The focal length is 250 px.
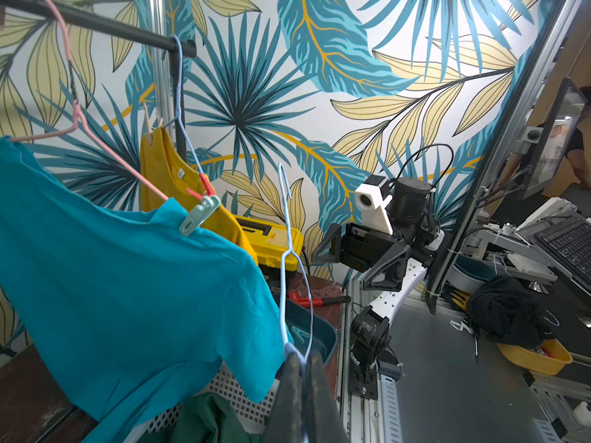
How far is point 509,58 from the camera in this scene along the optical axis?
59.8 centimetres

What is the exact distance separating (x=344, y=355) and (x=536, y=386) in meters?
0.523

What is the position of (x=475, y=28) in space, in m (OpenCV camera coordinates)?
(0.440, -0.440, 0.588)

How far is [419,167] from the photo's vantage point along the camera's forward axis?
0.740 m

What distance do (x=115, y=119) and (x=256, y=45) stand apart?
0.440 metres

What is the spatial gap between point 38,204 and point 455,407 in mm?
864

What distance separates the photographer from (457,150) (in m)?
0.702

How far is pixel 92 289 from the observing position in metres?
0.368

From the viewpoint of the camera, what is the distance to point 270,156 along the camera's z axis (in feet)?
2.711

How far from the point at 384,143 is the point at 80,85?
2.589 feet

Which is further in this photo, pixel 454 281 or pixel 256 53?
pixel 454 281

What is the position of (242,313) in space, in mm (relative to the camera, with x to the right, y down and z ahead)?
(-65, 106, 307)

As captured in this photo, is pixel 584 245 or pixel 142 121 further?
pixel 142 121

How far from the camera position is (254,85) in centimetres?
75.0

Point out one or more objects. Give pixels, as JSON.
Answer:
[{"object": "bare pale blue wire hanger", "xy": [283, 268]}, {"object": "red pipe wrench", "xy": [304, 299]}]

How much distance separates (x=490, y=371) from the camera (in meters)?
0.678

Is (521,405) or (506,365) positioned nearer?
(521,405)

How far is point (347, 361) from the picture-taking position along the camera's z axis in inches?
25.86
